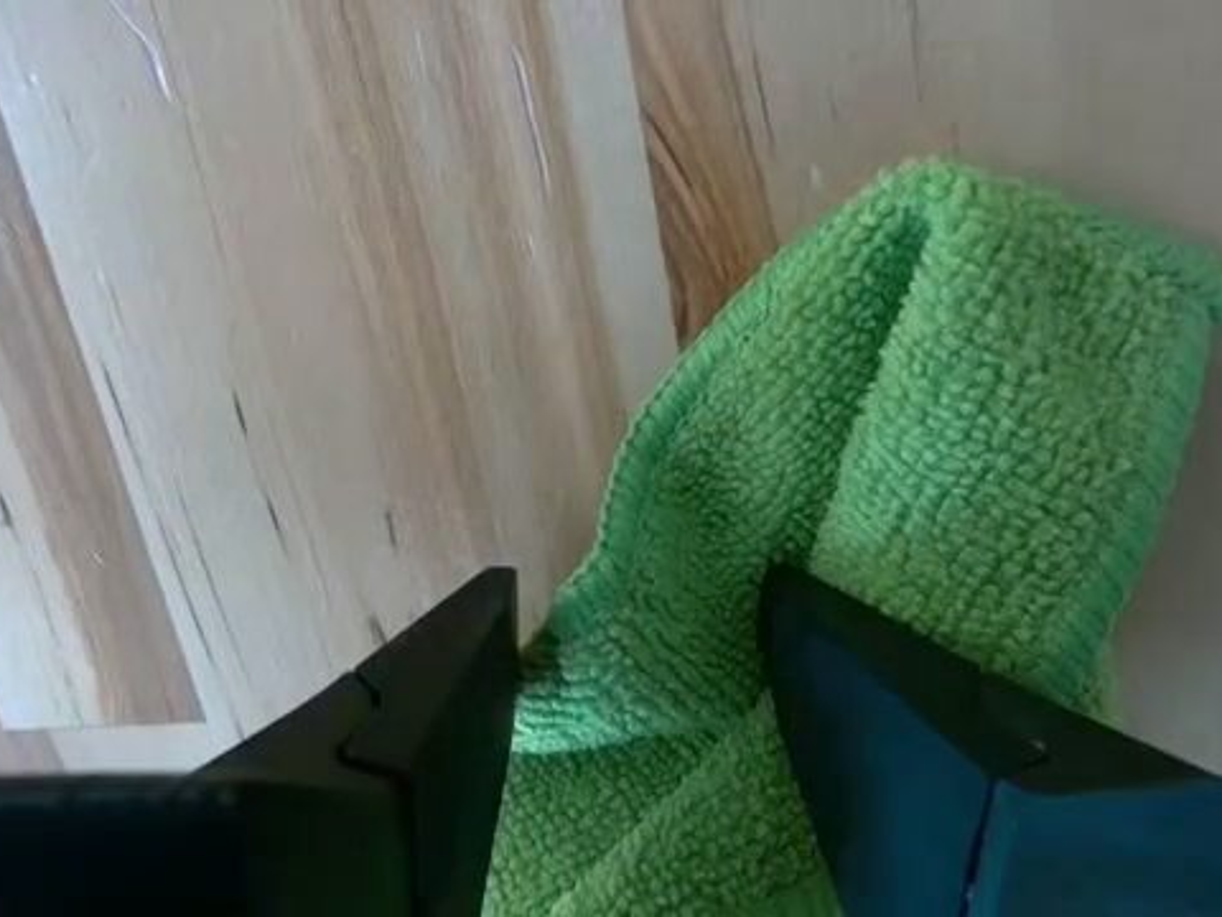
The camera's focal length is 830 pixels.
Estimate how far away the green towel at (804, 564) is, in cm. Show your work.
Actual size ≈ 5.9 cm
Edges: (608, 494), (1107, 672)
Size in the image = √((1107 − 608)² + (672 − 494)²) = 530 px
Distance from the camera = focal length × actual size / size in the image = 830 × 5.9 / 530 = 9.2 cm
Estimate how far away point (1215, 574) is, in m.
0.094
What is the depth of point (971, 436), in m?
0.087
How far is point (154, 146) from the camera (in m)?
0.107
